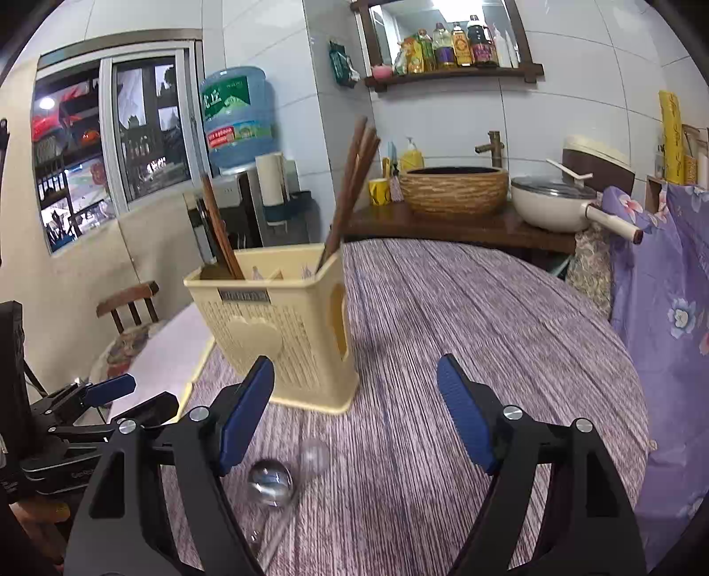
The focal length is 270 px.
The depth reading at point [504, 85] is 74 cm.
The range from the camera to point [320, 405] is 26 cm.
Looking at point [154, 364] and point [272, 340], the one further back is point [154, 364].
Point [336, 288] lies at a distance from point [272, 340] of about 7 cm.
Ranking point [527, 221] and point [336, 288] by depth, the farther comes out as point [527, 221].
